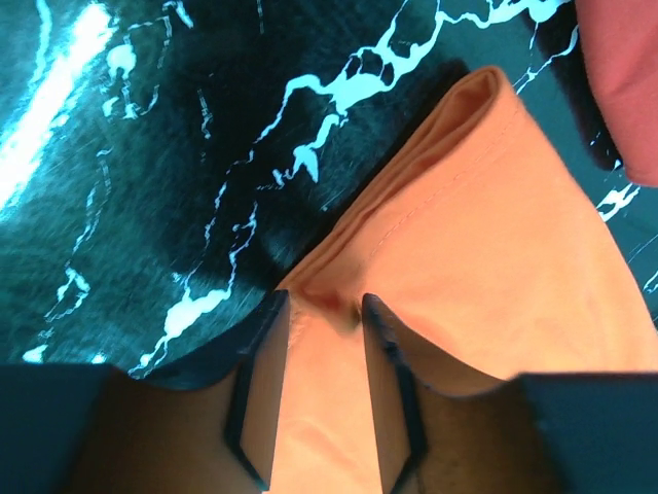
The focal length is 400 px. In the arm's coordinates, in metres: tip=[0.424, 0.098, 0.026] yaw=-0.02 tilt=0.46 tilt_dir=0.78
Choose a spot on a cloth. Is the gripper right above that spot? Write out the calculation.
Cloth: at (476, 236)
Going straight down, the gripper lands at: (320, 292)
Error right in the image ≈ 0.067 m
Error up in the image ≈ 0.014 m
Image right, in the arm's axes = (cos(yaw), sin(yaw)) = (cos(-0.02), sin(-0.02)) = (1.000, -0.020)
Image up, in the arm's axes = (-sin(yaw), cos(yaw)) = (0.020, 1.000)
Move = error right · image right + error up · image up = 0.067 · (1.000, -0.020) + 0.014 · (0.020, 1.000) = (0.067, 0.013) m
Target = tip + move = (0.424, 0.098) + (0.067, 0.013) = (0.491, 0.111) m
Length of the move = √(0.067² + 0.013²) = 0.068 m
Lined up (within 0.02 m)? 0.068 ≥ 0.02, so no
